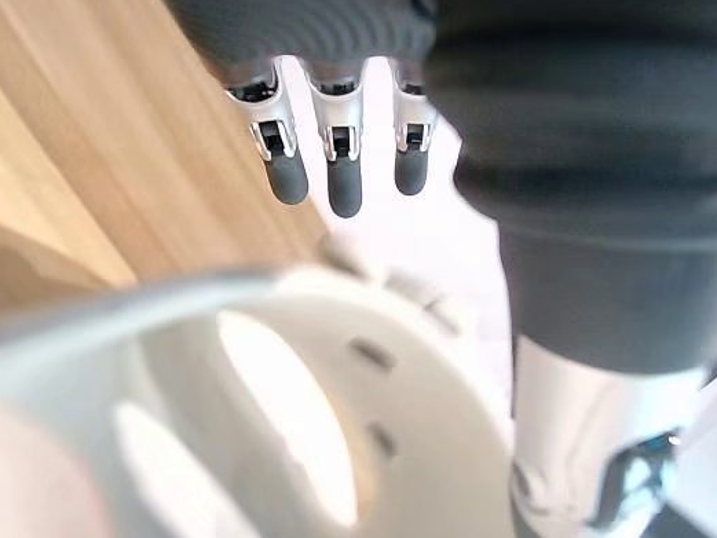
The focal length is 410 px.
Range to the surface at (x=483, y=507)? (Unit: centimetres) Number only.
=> 14.6
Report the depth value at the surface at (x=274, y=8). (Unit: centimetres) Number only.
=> 6.8
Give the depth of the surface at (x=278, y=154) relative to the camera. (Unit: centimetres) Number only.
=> 12.5
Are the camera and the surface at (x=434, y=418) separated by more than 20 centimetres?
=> no
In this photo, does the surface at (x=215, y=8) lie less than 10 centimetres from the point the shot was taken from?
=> yes
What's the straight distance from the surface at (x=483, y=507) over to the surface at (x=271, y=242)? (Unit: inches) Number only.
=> 4.6
